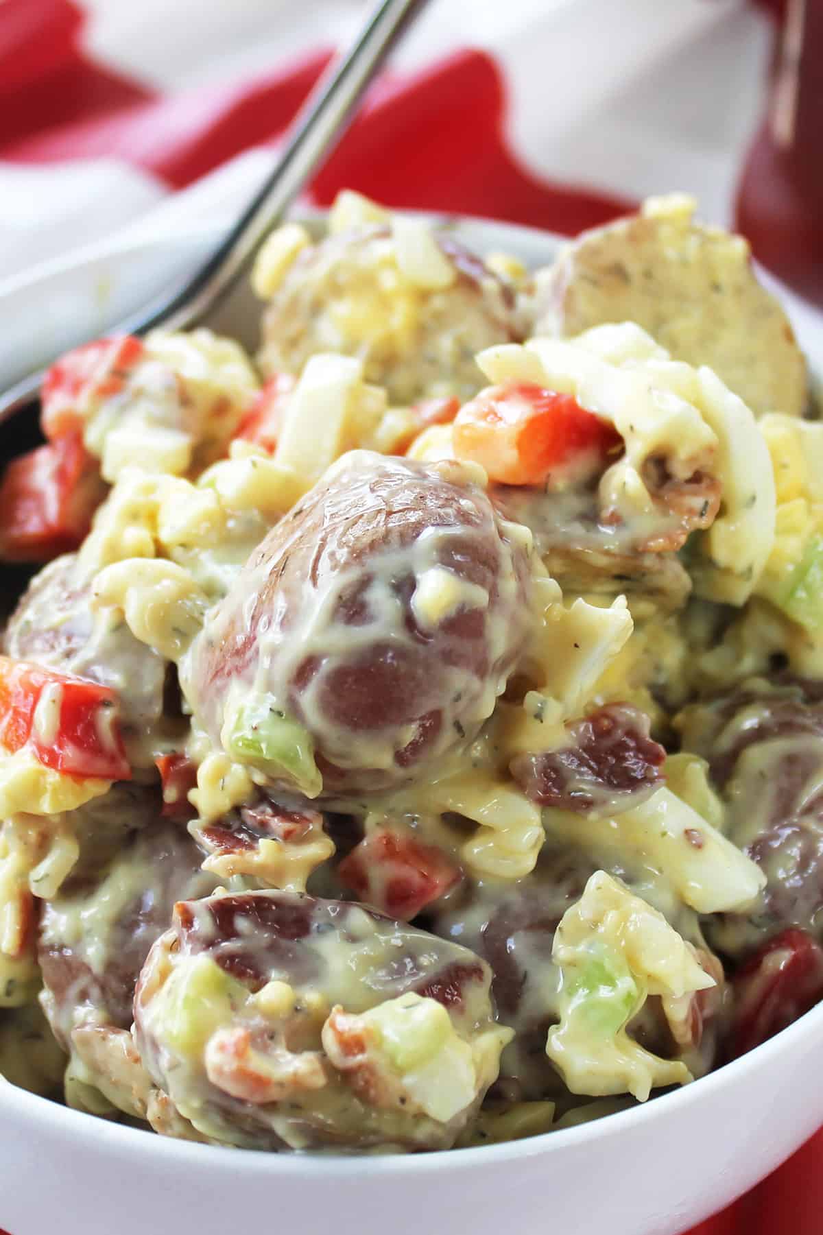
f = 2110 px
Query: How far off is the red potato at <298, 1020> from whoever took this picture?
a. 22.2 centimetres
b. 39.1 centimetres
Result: a.
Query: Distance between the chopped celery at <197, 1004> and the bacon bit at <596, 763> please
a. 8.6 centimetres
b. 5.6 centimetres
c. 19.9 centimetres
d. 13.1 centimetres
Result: b.
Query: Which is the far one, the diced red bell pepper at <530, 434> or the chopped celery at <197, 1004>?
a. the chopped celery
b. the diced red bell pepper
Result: b.
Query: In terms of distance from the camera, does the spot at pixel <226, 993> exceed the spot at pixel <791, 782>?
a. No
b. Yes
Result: a.
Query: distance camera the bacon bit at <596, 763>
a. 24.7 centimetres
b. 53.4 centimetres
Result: a.
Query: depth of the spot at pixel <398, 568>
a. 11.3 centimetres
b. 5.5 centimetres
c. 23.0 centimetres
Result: c.
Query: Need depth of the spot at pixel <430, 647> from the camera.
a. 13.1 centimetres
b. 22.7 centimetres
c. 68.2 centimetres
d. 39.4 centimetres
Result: b.
